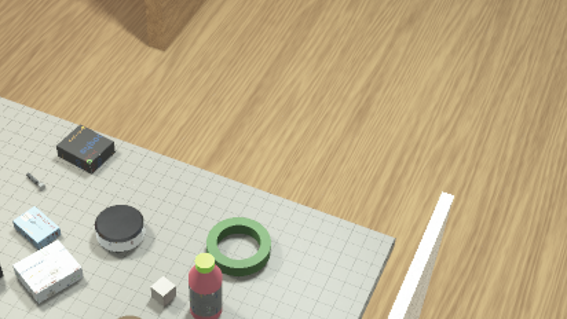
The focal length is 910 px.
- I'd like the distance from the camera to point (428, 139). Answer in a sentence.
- From where the picture was taken, point (428, 139) is about 9 feet away.
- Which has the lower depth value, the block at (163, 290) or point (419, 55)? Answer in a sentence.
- The block at (163, 290) and point (419, 55) differ in depth, and the closer of them is the block at (163, 290).
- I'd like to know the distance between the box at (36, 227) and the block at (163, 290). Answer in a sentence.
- The actual distance between the box at (36, 227) and the block at (163, 290) is close to 1 foot.
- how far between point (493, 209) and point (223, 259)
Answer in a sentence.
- The segment joining point (493, 209) and point (223, 259) has a length of 4 feet.
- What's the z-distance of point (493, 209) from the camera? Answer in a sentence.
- The image puts point (493, 209) at a depth of 8 feet.
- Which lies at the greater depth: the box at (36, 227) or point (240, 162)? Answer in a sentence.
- As for the box at (36, 227) and point (240, 162), the farther away is point (240, 162).
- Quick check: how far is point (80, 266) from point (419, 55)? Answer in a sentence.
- Between point (80, 266) and point (419, 55), the distance is 6 feet.
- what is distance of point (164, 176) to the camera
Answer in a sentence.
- The distance from the camera to point (164, 176) is 6 feet.
